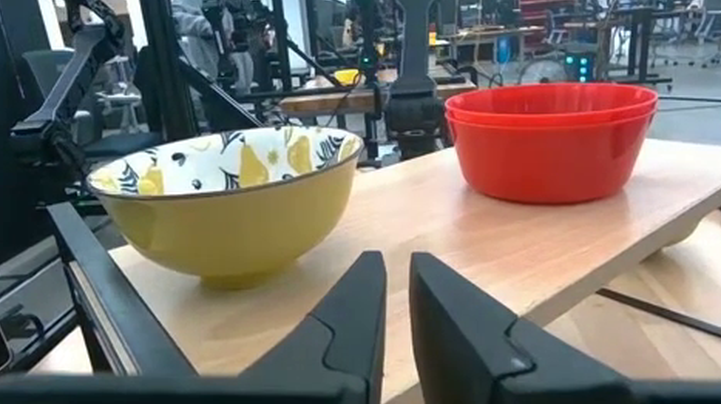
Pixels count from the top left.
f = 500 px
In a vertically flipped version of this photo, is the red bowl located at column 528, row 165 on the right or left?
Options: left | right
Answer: right
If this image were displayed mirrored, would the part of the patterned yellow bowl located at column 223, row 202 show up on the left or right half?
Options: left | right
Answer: right
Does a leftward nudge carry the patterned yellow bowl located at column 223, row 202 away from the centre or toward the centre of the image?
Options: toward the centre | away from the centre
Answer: away from the centre
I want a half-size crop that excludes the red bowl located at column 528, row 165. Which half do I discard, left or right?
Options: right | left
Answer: right
